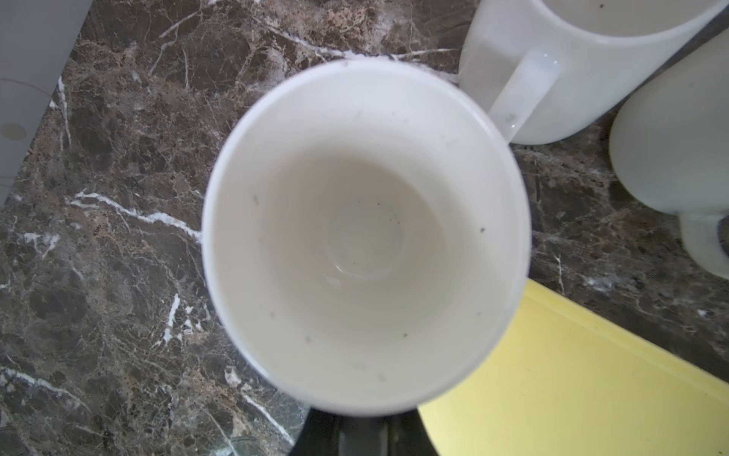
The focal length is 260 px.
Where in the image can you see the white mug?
[363,236]

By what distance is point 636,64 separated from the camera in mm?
100

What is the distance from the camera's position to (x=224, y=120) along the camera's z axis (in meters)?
0.219

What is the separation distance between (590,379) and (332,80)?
0.711ft

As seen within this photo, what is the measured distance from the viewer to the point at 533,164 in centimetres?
17.6

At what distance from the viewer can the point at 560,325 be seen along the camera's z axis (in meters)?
0.163

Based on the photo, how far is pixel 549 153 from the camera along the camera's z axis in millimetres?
174

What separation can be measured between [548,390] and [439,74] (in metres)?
0.215

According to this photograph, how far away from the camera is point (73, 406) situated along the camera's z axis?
0.230m

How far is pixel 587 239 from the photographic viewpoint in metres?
0.168

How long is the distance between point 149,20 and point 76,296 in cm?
25.0

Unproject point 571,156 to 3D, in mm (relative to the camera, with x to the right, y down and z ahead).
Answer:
(140, -43, 172)

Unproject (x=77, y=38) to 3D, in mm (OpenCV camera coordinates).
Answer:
(-284, -173, 252)

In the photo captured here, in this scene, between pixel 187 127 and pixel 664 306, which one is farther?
pixel 187 127

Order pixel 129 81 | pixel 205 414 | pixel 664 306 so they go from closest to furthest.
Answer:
pixel 664 306 < pixel 205 414 < pixel 129 81

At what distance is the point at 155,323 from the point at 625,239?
36.0 centimetres

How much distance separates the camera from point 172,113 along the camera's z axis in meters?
0.228

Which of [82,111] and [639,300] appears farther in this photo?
[82,111]
